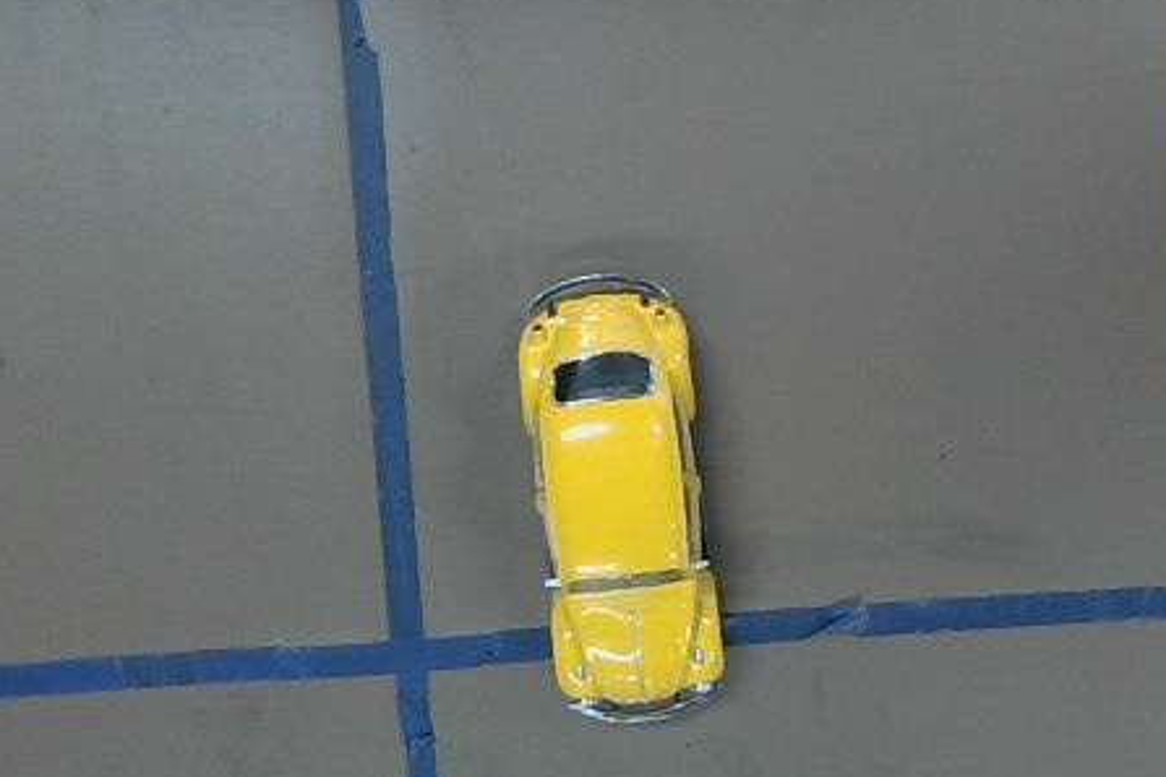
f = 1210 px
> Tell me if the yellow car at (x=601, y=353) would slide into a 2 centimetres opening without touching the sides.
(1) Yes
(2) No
2
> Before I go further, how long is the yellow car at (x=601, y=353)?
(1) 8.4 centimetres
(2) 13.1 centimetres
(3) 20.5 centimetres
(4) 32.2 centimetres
2
